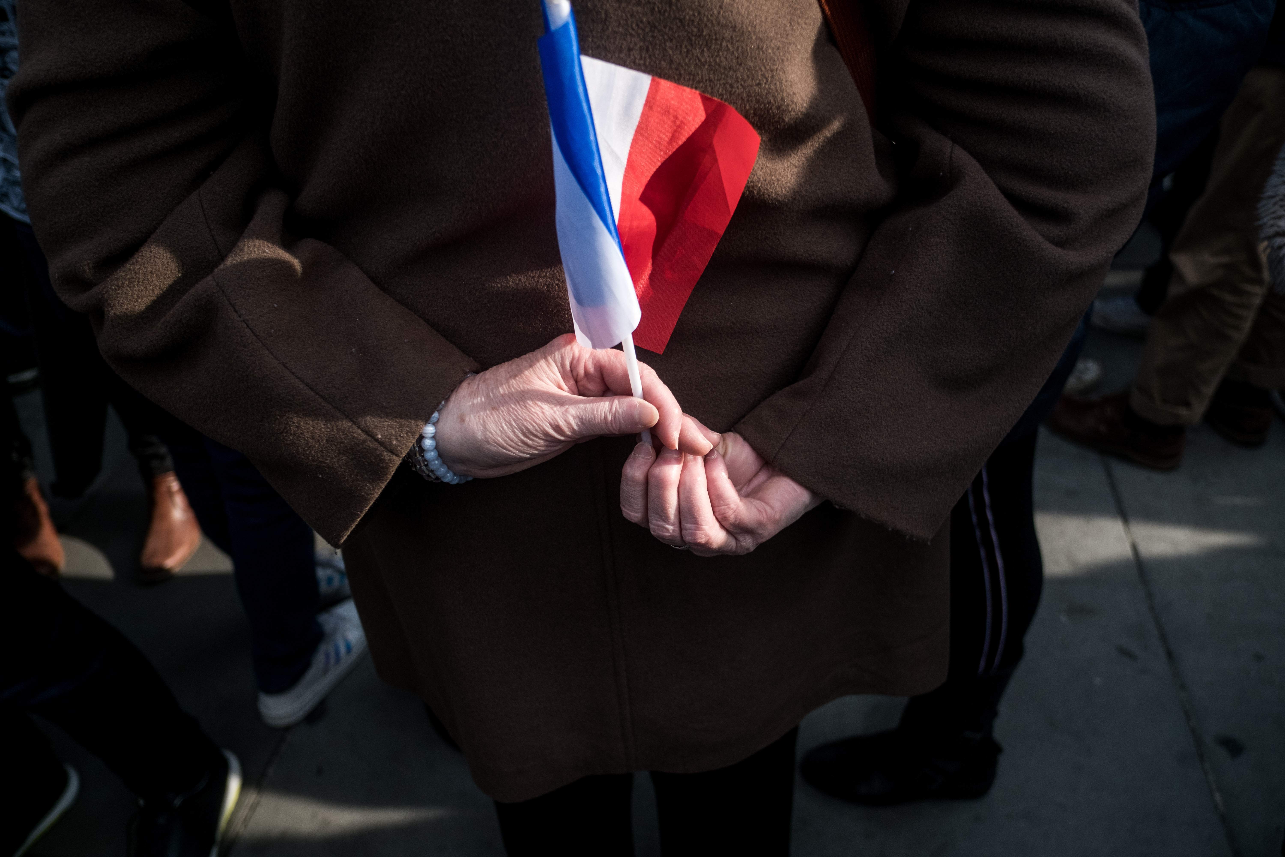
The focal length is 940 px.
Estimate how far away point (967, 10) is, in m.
0.623
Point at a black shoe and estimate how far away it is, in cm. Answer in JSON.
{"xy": [902, 767], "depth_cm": 115.9}
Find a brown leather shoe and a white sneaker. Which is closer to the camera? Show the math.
Brown leather shoe: at (1118, 430), depth ≈ 171.5 cm
White sneaker: at (321, 667), depth ≈ 136.7 cm
Comparison: 136.7 < 171.5
Closer to the camera: white sneaker
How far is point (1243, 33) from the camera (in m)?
0.817
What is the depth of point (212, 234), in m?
0.634
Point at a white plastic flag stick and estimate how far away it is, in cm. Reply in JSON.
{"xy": [635, 377], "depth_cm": 59.7}
